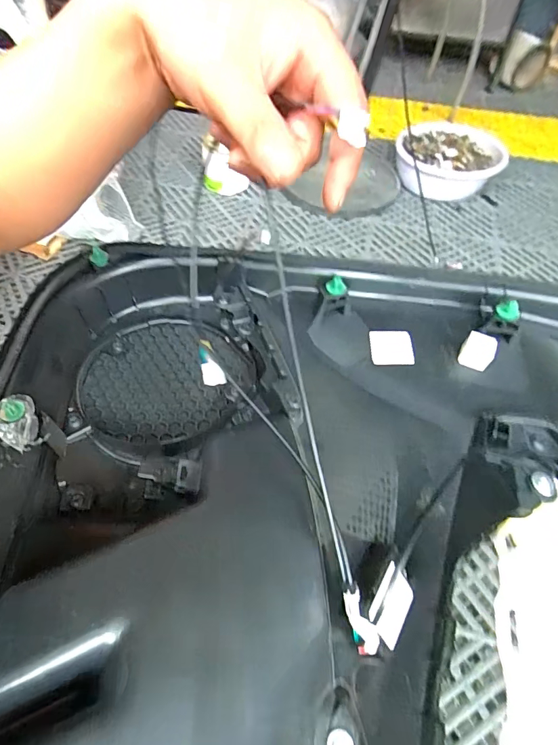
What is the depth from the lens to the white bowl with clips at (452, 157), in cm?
145.9
